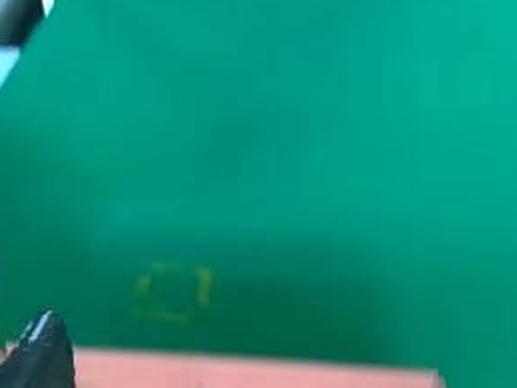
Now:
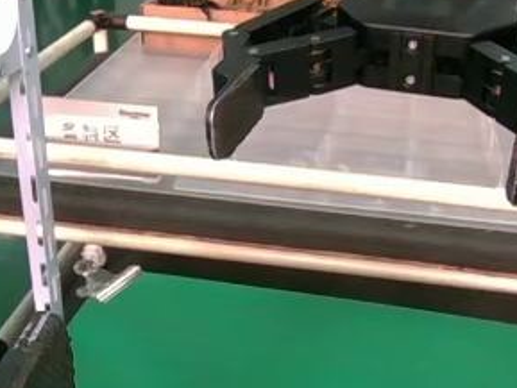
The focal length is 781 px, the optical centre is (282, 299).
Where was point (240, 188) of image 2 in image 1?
out of view
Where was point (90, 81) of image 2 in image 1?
out of view
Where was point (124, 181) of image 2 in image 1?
out of view
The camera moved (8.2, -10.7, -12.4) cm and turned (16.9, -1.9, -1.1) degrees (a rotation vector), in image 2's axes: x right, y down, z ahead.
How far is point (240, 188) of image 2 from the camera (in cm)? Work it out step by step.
In image 1: out of view, so can't triangulate
Estimated depth ≈ 108.7 cm
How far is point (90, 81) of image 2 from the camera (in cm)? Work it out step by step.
In image 1: out of view, so can't triangulate
Estimated depth ≈ 133.5 cm
